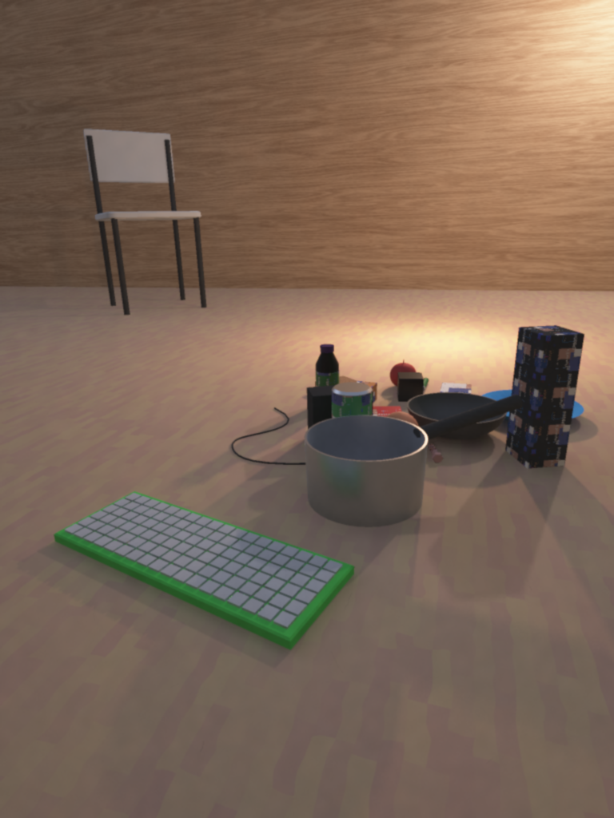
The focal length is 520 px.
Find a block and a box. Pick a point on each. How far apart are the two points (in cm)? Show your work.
Block: at (409, 385), depth: about 114.4 cm
Box: at (544, 395), depth: about 79.0 cm
Difference in the image plane: about 13.7 cm
Depth difference = 114.4 - 79.0 = 35.4 cm
Straight-line distance = sqrt(difference in the image plane^2 + depth difference^2) = sqrt(13.7^2 + 35.4^2) = 38.0 cm
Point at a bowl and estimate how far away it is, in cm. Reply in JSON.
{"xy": [451, 407], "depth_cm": 104.7}
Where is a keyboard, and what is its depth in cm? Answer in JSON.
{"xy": [212, 565], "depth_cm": 58.3}
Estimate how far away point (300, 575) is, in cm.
56.1
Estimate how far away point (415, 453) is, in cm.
66.6
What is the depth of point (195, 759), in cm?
38.6
